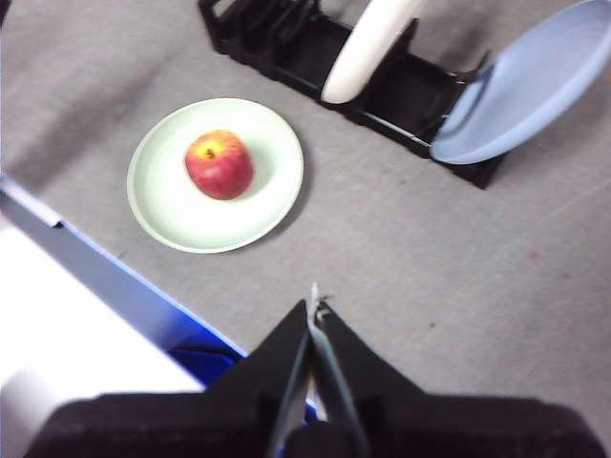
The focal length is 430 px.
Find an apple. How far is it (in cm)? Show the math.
Position in the image: (217, 159)
Endpoints: (201, 137), (239, 194)
Size in pixels = sqrt((239 - 201)**2 + (194 - 137)**2) = 69 px
Actual size ~ 7.3 cm
Depth = focal length * actual size / size in pixels = 430 * 7.3 / 69 = 45.5 cm
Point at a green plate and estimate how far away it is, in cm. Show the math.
Position in the image: (189, 221)
Endpoints: (130, 204), (300, 147)
Size in pixels = sqrt((300 - 130)**2 + (204 - 147)**2) = 179 px
Actual size ~ 20.2 cm
Depth = focal length * actual size / size in pixels = 430 * 20.2 / 179 = 48.5 cm
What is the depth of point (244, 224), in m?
0.485
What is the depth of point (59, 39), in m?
0.612
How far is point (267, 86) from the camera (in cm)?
56.3
